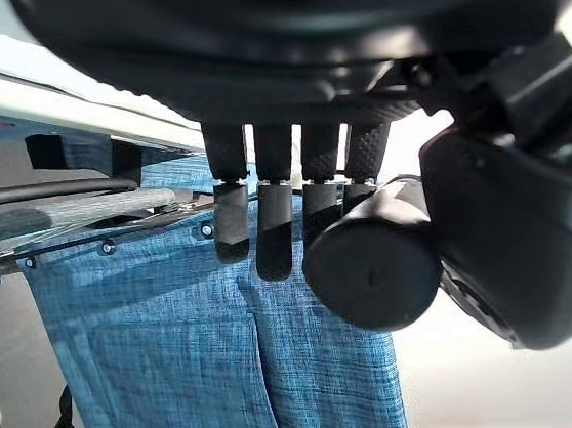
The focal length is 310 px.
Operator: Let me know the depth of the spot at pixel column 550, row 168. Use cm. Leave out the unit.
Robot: 5.3
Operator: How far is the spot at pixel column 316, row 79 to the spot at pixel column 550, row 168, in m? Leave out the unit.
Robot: 0.046
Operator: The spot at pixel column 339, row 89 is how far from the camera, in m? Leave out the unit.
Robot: 0.064
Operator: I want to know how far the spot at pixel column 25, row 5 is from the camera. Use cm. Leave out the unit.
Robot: 4.7
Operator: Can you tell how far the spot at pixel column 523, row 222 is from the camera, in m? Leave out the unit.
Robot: 0.060
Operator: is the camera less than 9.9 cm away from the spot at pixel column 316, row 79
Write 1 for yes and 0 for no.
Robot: 1
